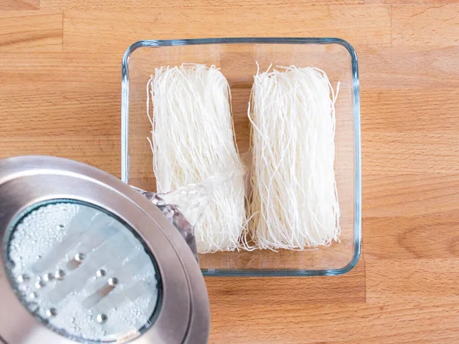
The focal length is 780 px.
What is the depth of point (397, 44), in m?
0.73
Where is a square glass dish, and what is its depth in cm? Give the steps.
Pixel: (241, 86)
Opposite edges: (165, 40), (358, 258)
Size in the image = sqrt((358 - 165)^2 + (258 - 40)^2) = 291 px
Actual size ≈ 25.8 cm
Depth = focal length * actual size / size in the image = 780 * 25.8 / 291 = 69.2 cm
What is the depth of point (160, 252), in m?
0.52
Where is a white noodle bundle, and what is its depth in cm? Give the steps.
Pixel: (198, 147)
Opposite edges: (177, 66), (224, 250)
Size in the image = sqrt((224 - 177)^2 + (250 - 66)^2) = 190 px
Actual size ≈ 16.3 cm
Depth = focal length * actual size / size in the image = 780 * 16.3 / 190 = 66.9 cm
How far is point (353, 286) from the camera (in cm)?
72.5
